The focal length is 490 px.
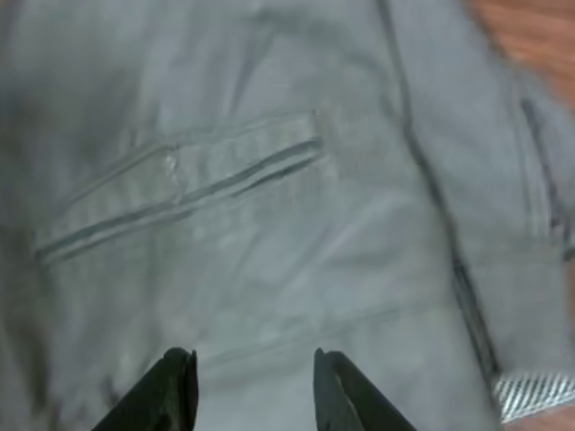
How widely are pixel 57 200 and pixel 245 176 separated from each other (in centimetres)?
10.0

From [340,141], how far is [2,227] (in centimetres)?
17.8

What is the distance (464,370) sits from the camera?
7.23 inches

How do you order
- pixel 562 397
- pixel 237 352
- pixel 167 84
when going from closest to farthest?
pixel 562 397 < pixel 237 352 < pixel 167 84

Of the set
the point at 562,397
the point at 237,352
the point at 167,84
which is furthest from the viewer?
the point at 167,84

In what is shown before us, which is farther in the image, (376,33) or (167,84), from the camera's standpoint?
(167,84)

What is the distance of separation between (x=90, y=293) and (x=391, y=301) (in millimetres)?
138

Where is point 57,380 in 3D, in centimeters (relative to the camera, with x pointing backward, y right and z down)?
(-22.5, -10.8, 7.8)

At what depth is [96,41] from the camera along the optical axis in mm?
245

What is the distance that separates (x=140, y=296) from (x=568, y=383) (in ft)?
0.562

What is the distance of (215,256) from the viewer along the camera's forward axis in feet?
0.709

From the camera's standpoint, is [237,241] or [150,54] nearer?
[237,241]

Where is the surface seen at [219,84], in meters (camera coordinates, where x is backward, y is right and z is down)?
(-0.226, -0.032, -0.062)

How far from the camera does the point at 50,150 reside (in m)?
0.243

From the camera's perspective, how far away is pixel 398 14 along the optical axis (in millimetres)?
210

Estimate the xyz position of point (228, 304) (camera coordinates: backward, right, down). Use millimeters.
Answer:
(-212, -26, 38)

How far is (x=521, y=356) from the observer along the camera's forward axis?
17.8 cm

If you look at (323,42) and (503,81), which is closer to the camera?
(503,81)

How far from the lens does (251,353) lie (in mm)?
207

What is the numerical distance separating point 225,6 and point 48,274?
0.157 metres

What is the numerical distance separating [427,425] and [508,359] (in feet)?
0.125

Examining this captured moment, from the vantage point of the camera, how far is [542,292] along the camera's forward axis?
0.181 m

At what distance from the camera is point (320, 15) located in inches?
8.62
